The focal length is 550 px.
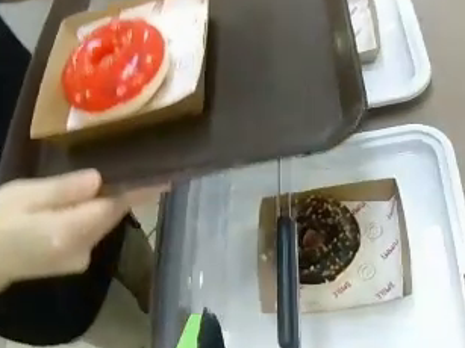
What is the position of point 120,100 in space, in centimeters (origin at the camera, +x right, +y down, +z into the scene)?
(-8.3, -5.3, 39.7)

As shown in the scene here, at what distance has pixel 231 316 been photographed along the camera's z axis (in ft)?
1.78

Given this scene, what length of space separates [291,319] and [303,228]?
0.22m

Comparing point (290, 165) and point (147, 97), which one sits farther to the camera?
point (290, 165)

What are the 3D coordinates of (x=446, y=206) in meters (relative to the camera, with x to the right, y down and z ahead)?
(0.213, 0.034, 0.522)

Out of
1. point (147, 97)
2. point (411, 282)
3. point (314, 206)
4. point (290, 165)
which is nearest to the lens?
point (147, 97)

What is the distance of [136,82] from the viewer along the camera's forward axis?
39.4 centimetres

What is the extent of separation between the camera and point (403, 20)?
25.76 inches

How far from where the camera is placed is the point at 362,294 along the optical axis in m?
0.50

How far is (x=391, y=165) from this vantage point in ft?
1.86

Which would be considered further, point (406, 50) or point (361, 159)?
point (406, 50)

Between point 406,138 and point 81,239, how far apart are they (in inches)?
14.31

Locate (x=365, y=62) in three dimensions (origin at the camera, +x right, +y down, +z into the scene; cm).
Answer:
(16.3, -13.8, 65.6)

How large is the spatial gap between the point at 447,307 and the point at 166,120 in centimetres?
30.4

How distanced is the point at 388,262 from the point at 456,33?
0.33m

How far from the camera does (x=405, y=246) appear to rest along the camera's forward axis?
20.14 inches

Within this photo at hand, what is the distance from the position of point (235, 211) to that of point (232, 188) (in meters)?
0.03

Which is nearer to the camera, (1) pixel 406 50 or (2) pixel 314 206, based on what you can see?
(2) pixel 314 206

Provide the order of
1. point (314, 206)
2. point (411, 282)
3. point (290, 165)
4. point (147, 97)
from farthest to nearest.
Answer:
1. point (290, 165)
2. point (314, 206)
3. point (411, 282)
4. point (147, 97)

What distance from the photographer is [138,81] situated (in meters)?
0.39

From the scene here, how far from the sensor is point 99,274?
742 millimetres

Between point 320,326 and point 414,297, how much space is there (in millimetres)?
94

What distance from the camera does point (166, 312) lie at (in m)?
0.55
